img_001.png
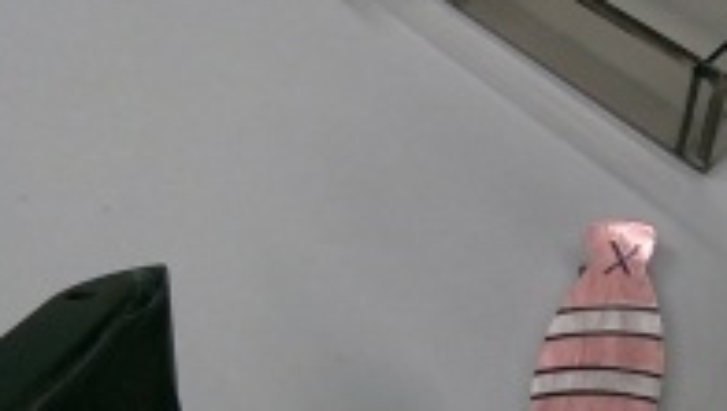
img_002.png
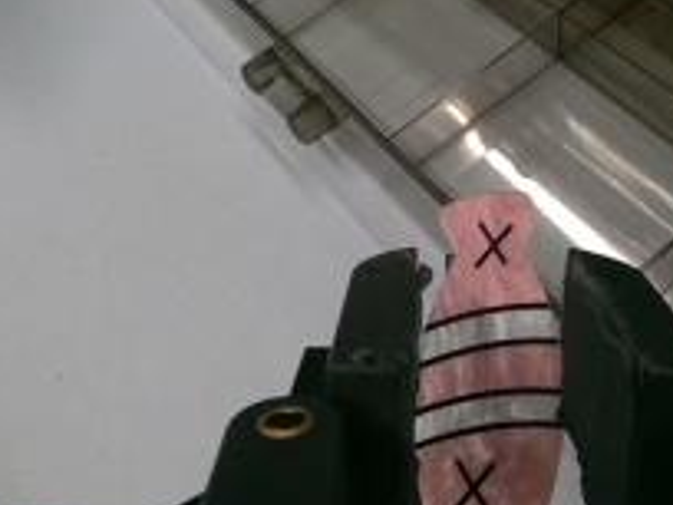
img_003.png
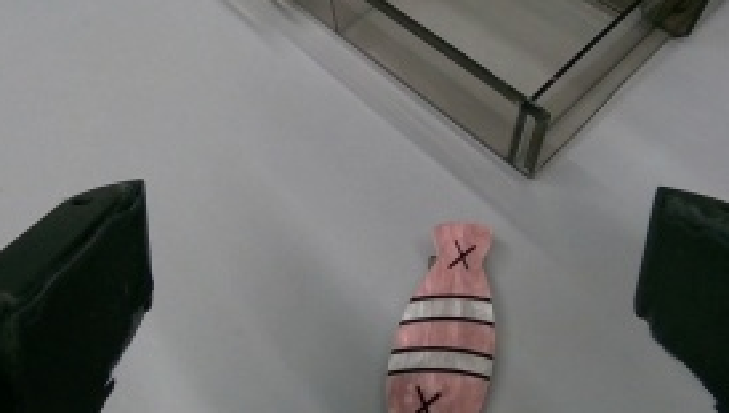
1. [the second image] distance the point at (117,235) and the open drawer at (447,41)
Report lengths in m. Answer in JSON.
{"value_m": 0.115}
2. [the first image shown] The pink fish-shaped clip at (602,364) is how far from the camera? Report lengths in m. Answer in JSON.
{"value_m": 0.147}
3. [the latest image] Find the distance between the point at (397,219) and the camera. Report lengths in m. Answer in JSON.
{"value_m": 0.158}
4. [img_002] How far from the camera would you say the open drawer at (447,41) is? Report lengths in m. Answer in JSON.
{"value_m": 0.221}
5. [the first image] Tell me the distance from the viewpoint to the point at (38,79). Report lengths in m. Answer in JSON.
{"value_m": 0.224}
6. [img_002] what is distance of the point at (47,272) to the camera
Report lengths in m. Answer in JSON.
{"value_m": 0.214}
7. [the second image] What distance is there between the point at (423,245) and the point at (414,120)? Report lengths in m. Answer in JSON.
{"value_m": 0.041}
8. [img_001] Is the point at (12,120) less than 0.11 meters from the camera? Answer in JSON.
{"value": false}
